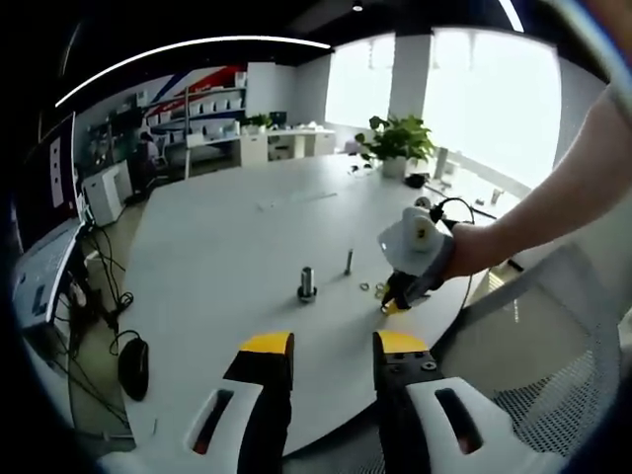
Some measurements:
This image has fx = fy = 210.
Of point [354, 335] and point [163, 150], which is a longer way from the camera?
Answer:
Point [163, 150] is more distant.
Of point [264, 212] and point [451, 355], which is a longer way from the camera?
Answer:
Point [264, 212] is more distant.
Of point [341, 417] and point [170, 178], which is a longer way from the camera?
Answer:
Point [170, 178] is more distant.
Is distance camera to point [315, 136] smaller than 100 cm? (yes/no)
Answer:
no
